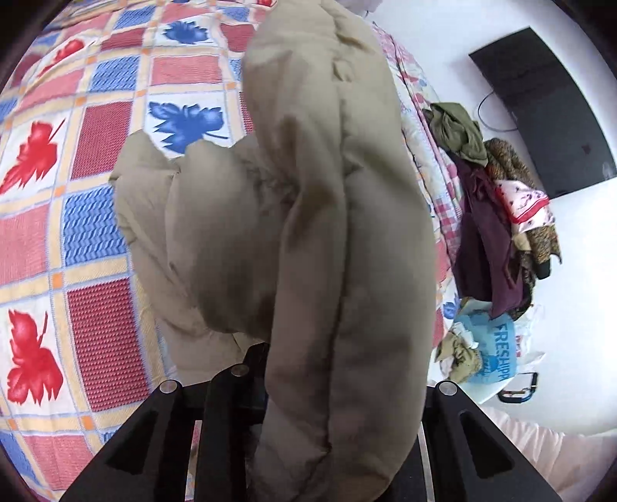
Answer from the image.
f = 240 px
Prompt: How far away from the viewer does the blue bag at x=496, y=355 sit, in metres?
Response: About 0.639 m

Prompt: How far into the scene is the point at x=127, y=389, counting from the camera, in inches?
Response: About 7.6 in

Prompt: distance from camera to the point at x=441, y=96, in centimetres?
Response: About 75.9 cm

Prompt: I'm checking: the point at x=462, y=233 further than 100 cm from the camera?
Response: No

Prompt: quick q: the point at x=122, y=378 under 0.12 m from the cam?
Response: No

